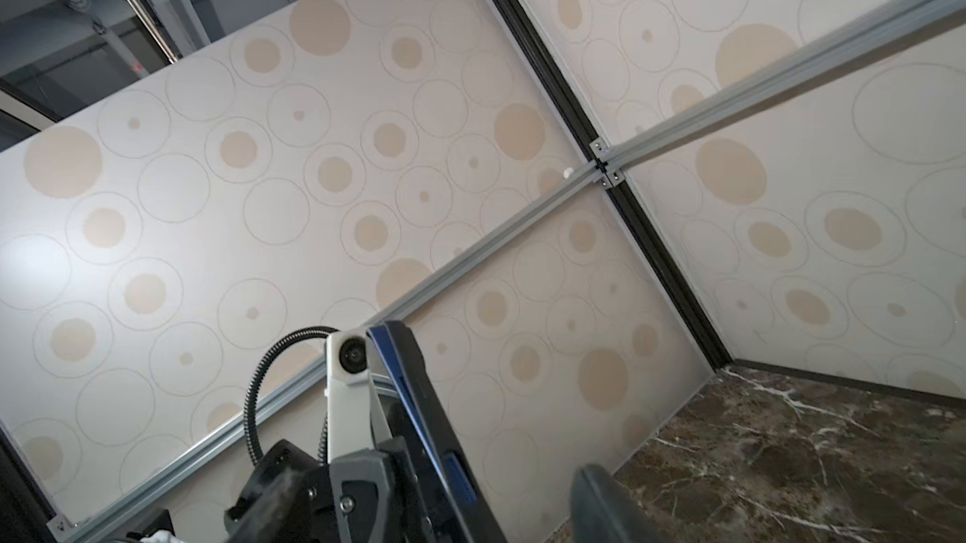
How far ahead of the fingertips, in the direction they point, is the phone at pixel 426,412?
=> approximately 5.5 centimeters
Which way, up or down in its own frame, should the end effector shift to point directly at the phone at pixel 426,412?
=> down
